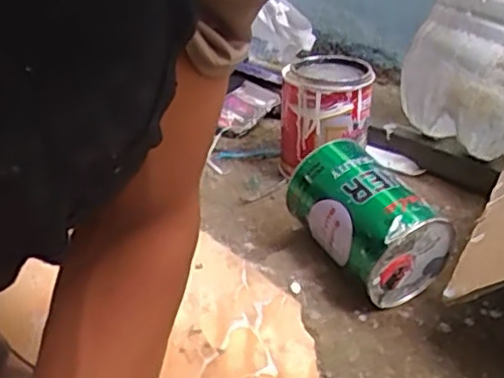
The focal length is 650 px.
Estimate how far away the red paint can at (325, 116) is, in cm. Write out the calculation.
Edges: (290, 63), (290, 176)
Actual size ≈ 13.5 cm
Size in the image = 176 - 63 = 113 px
Depth = focal length × actual size / size in the image = 650 × 13.5 / 113 = 77.7 cm
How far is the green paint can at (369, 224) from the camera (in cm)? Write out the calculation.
Edges: (304, 157), (431, 283)
Actual size ≈ 17.4 cm
Size in the image = √((431 - 304)² + (283 - 157)²) = 179 px
Depth = focal length × actual size / size in the image = 650 × 17.4 / 179 = 63.2 cm
